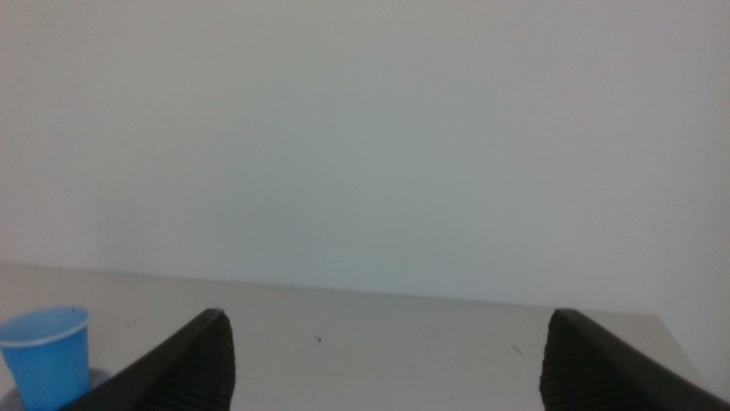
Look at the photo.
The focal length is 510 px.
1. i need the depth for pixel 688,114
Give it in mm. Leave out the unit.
548
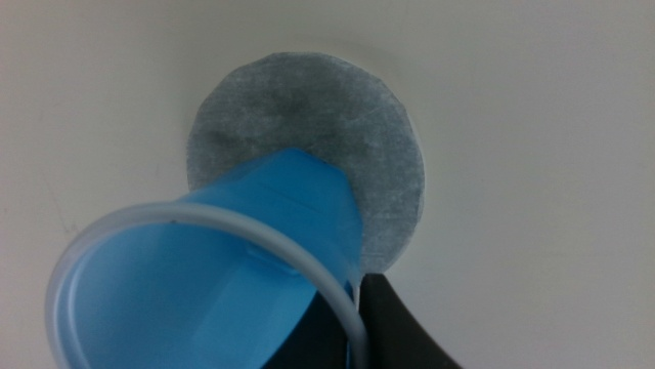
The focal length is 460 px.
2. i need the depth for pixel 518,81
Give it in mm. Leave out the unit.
143
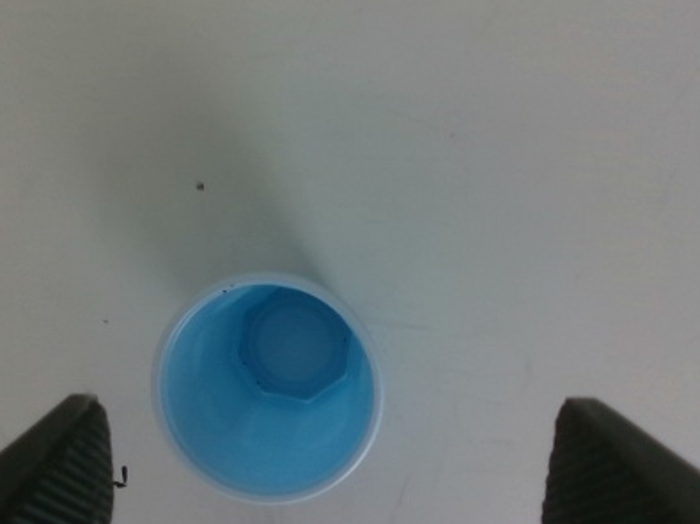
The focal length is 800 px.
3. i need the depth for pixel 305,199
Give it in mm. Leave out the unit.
307
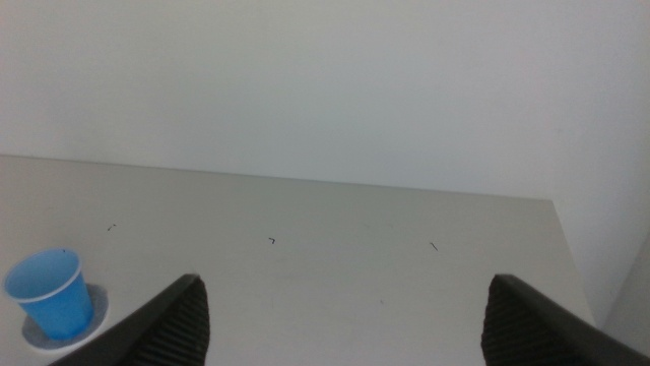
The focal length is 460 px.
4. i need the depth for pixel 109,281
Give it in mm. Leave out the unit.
547
